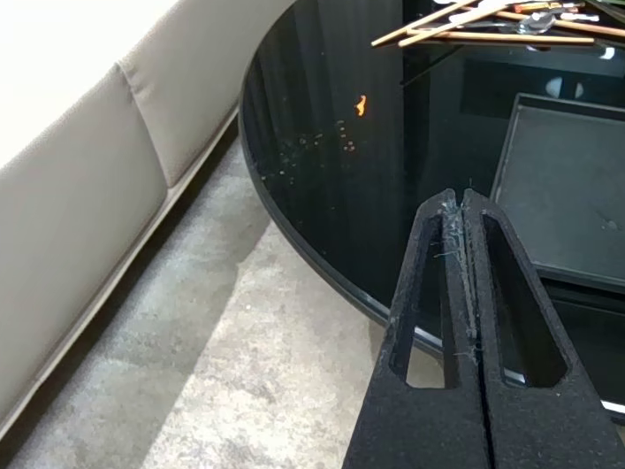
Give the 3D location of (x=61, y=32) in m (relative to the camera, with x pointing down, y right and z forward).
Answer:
(-0.301, -0.368, 0.954)

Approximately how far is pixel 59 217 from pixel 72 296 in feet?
0.397

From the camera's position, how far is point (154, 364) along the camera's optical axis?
1.015 meters

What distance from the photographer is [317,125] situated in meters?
0.663

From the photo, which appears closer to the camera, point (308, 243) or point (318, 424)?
point (308, 243)

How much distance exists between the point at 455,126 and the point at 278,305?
0.535 metres

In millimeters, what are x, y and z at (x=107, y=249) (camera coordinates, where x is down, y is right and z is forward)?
(25, -305, 957)

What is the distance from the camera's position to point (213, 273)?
1140mm

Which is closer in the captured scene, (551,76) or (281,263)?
(551,76)

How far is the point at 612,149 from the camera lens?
56.2 cm

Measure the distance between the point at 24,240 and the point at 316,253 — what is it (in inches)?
17.85

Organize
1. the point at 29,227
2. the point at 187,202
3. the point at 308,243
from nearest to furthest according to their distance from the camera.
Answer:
1. the point at 308,243
2. the point at 29,227
3. the point at 187,202

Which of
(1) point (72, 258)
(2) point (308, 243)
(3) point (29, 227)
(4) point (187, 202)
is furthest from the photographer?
(4) point (187, 202)

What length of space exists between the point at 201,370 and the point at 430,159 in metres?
0.578

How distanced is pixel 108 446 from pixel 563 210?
0.748 m

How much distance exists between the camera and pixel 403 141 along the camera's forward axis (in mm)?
625

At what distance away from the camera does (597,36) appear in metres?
0.738

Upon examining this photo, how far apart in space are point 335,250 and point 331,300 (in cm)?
54.4

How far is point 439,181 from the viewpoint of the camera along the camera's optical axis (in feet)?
1.875

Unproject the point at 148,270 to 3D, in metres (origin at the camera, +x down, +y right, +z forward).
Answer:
(0.069, -0.299, 1.169)

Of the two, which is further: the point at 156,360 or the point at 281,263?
the point at 281,263

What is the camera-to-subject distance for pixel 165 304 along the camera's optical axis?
1104 millimetres

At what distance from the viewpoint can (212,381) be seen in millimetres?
973
